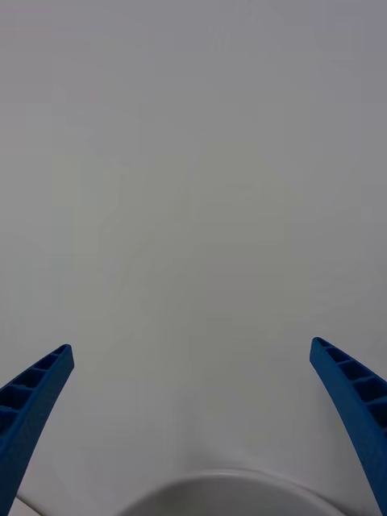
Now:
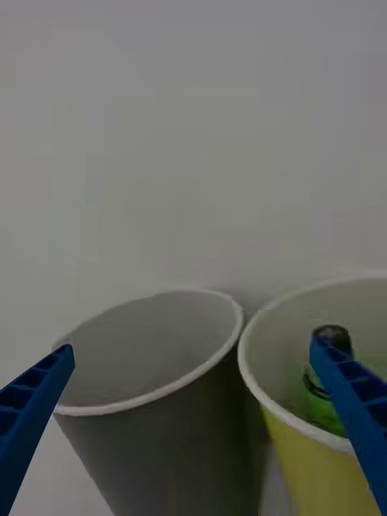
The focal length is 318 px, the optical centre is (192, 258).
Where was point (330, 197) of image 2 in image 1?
out of view
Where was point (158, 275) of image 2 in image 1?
[236, 449]
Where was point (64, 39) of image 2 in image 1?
out of view
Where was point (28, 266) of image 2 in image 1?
[24, 358]
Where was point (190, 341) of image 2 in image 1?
out of view
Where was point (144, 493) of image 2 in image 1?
out of view
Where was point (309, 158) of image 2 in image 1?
out of view
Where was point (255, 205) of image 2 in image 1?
out of view
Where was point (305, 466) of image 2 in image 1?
out of view
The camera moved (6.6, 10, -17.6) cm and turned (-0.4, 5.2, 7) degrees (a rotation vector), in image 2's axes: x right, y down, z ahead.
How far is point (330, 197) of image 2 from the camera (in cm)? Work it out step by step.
Match in image 1: out of view, so can't triangulate
Depth by eye ≈ 28.7 cm
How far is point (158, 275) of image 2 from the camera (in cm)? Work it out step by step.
Match in image 1: (236, 449)
Lens distortion: small
Without the rotation = (236, 449) rotated by (0.4, -5.2, -7) degrees = (229, 439)
Shift in y = 439 − 275 = 164 px
Pixels from centre = 439 − 258 = 181 px
Depth = (focal length × move down − pixels from centre × move ahead) / shift = (318 × 10 − 181 × (-17.6)) / 164 = (3180 − (-3185.6)) / 164 = 6365.6 / 164 = 38.8 cm
